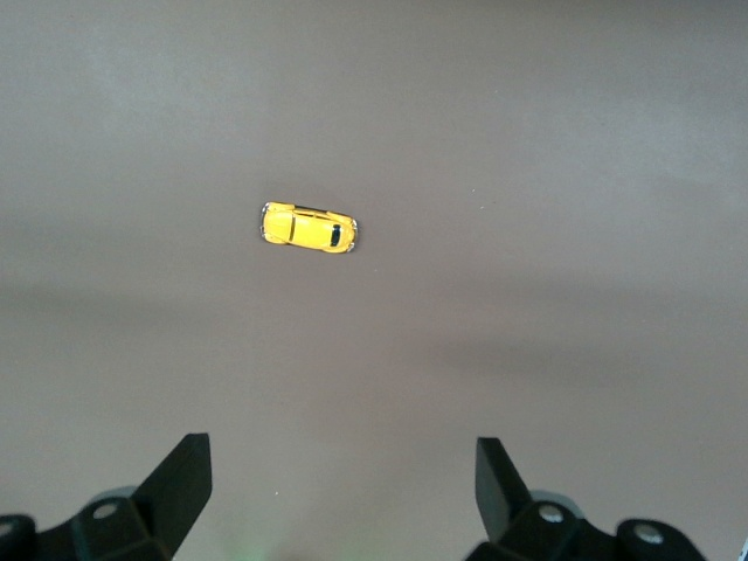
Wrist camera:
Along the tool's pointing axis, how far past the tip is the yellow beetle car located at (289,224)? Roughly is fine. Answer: 36 centimeters
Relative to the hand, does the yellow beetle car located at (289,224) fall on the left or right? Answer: left
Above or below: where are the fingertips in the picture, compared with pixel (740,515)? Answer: above
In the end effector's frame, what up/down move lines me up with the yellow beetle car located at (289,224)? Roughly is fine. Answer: 8 centimeters up
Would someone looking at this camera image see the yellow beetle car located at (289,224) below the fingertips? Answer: no
